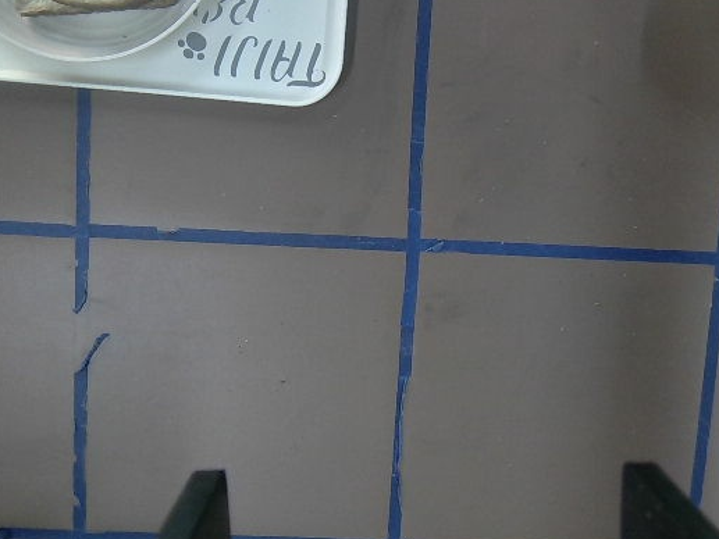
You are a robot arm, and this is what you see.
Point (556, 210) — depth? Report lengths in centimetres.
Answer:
48.2 centimeters
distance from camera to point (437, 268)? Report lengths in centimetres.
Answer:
48.7 centimeters
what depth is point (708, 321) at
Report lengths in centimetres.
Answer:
49.4 centimeters
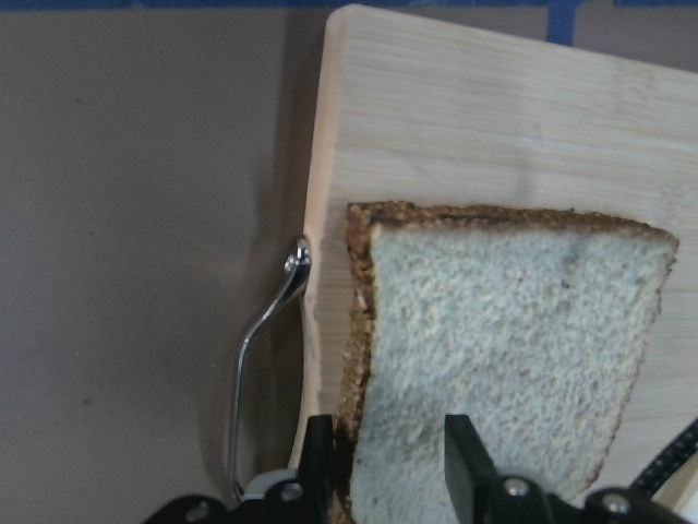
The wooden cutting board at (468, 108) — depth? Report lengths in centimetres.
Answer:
13.9 centimeters
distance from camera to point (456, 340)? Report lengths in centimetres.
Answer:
14.5 centimeters
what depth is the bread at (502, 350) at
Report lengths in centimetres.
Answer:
15.1 centimeters
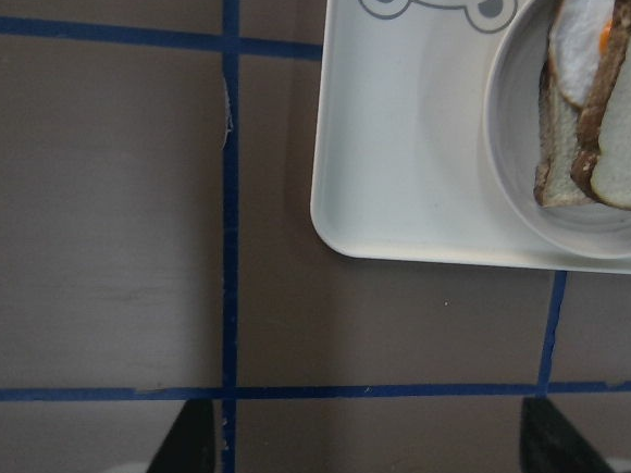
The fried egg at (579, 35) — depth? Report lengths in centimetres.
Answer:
30.5 centimeters
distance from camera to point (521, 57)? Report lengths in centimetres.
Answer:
32.7 centimeters
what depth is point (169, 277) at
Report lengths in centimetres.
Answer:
34.2 centimeters
